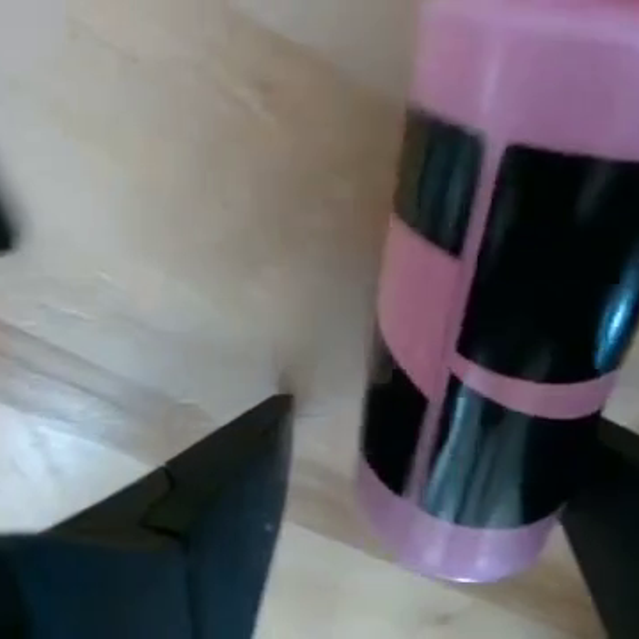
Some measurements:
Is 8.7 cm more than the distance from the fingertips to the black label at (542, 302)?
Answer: yes
